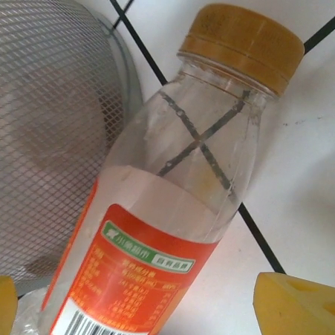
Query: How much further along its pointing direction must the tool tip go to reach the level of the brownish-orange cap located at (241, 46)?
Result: 30 mm.
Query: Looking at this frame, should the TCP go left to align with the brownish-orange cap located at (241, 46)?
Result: No.
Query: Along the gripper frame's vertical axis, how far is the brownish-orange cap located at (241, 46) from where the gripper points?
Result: Up by 70 mm.
